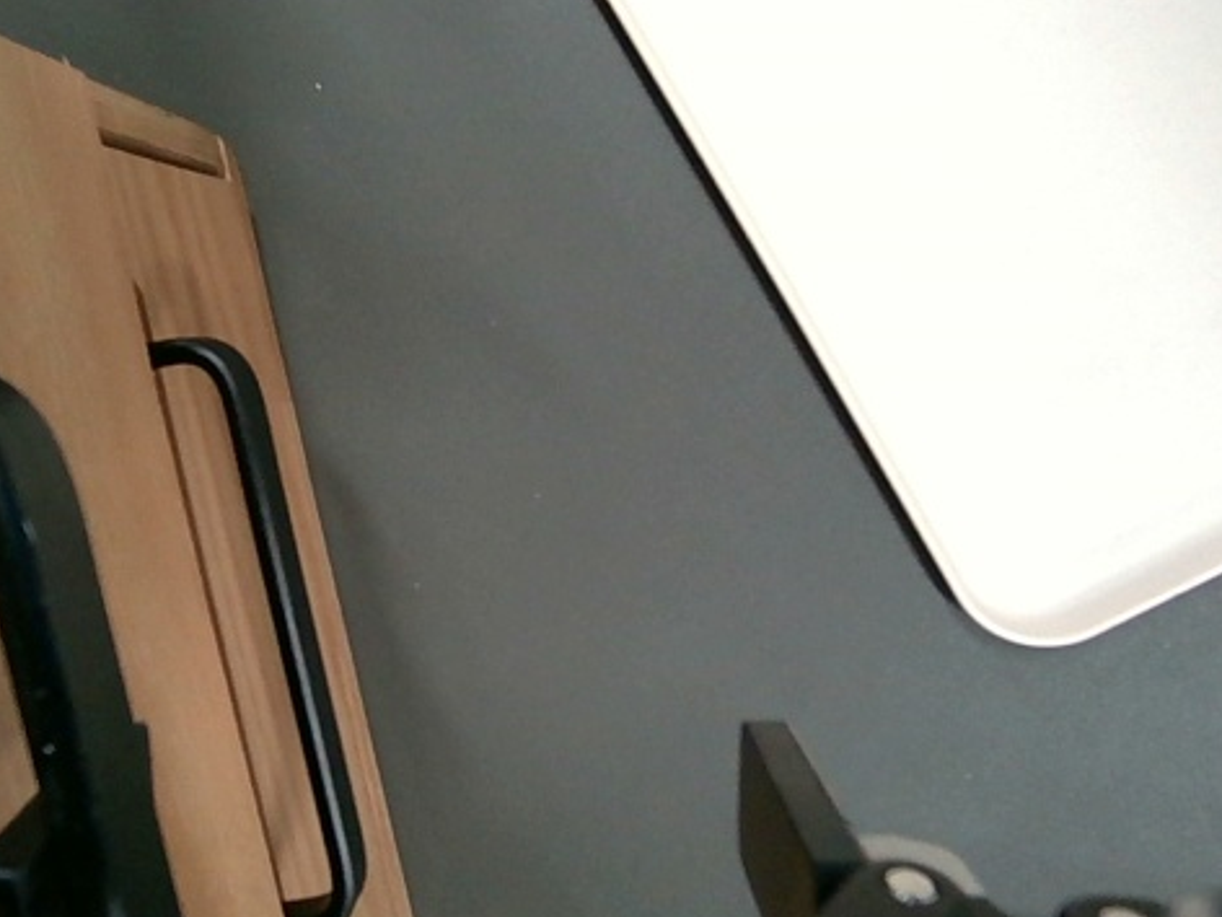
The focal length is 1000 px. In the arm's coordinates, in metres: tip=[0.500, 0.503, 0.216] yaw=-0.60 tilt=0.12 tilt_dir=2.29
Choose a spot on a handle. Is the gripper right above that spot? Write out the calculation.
Handle: pixel (317, 915)
Going straight down, the gripper lands at: (549, 475)
Offset right in the picture ≈ -0.056 m
Offset up in the picture ≈ -0.099 m
Picture right, in the arm's axes = (cos(yaw), sin(yaw)) = (cos(-0.60), sin(-0.60)) = (0.825, -0.565)
Picture up, in the arm's axes = (-sin(yaw), cos(yaw)) = (0.565, 0.825)
Move = offset right × picture right + offset up × picture up = -0.056 × (0.825, -0.565) + (-0.099) × (0.565, 0.825) = (-0.102, -0.050) m
Goal = tip + move = (0.500, 0.503) + (-0.102, -0.050) = (0.398, 0.453) m
Distance to move = √((-0.102)² + (-0.050)²) = 0.114 m
Lined up (within 0.02 m)? 0.114 ≥ 0.02, so no
